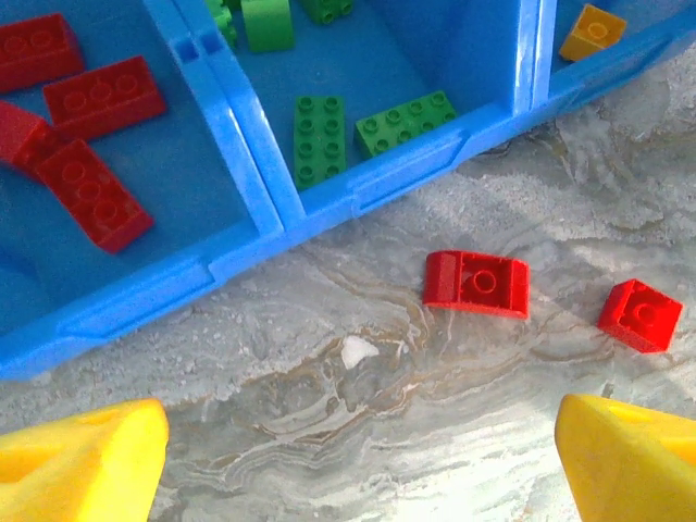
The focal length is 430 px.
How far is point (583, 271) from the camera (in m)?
0.273
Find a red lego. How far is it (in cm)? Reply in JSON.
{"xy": [638, 315], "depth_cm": 24.4}
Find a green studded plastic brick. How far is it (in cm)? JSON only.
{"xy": [387, 129], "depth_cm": 26.8}
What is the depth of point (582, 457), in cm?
8.3
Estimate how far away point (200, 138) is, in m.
0.281
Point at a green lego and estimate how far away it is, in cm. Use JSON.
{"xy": [266, 16], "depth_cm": 28.2}
